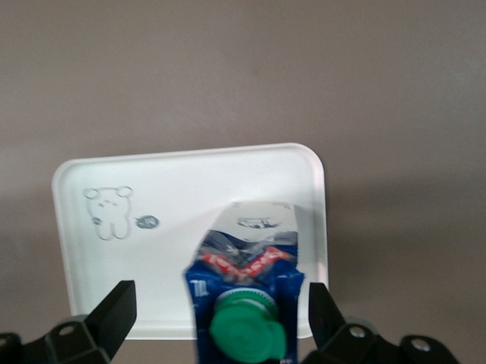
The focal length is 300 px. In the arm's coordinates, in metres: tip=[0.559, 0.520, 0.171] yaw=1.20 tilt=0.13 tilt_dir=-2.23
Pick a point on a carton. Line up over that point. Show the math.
Carton: pixel (247, 292)
Spot straight below the gripper: (225, 289)
Offset right in the image ≈ 0.015 m
Offset up in the image ≈ 0.009 m
Image right, in the arm's axes = (cos(yaw), sin(yaw)) = (cos(1.20), sin(1.20)) = (0.362, 0.932)
Image up, in the arm's axes = (-sin(yaw), cos(yaw)) = (-0.932, 0.362)
Move = offset right × image right + offset up × image up = 0.015 × (0.362, 0.932) + 0.009 × (-0.932, 0.362) = (-0.003, 0.017) m
Target = tip + move = (0.559, 0.520) + (-0.003, 0.017) = (0.556, 0.537) m
Length of the move = √((-0.003)² + 0.017²) = 0.017 m
Lined up before moving (within 0.02 m)? 0.017 < 0.02, so yes
